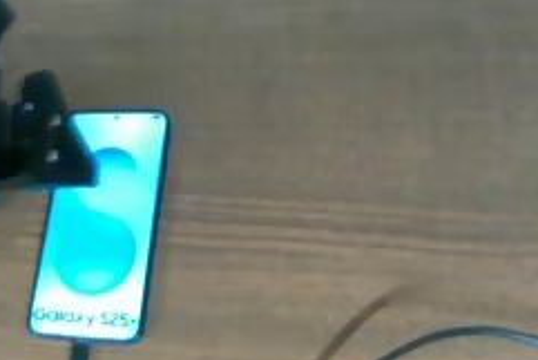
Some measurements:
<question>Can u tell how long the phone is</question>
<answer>Around 15.7 cm, longest side.</answer>
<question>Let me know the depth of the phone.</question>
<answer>It's 46.6 cm away.</answer>
